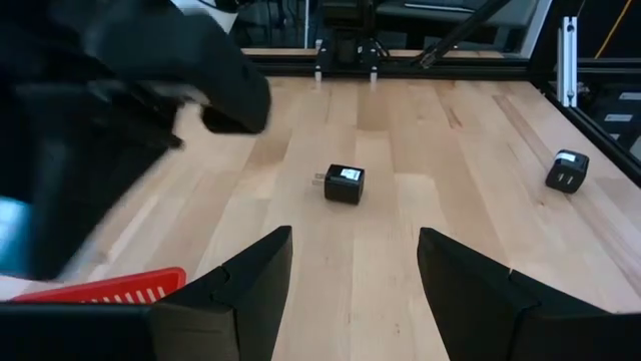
### Determine whether the spot at pixel (x=165, y=133) or the basket at (x=99, y=289) is closer to the camera.
the spot at pixel (x=165, y=133)

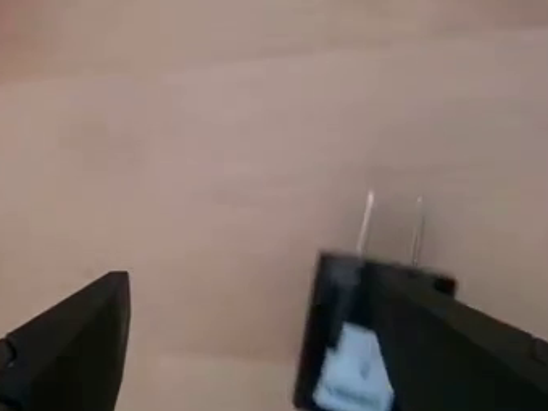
### Determine whether the spot at pixel (x=384, y=276) or the spot at pixel (x=18, y=389) is closer to the camera.
the spot at pixel (x=18, y=389)

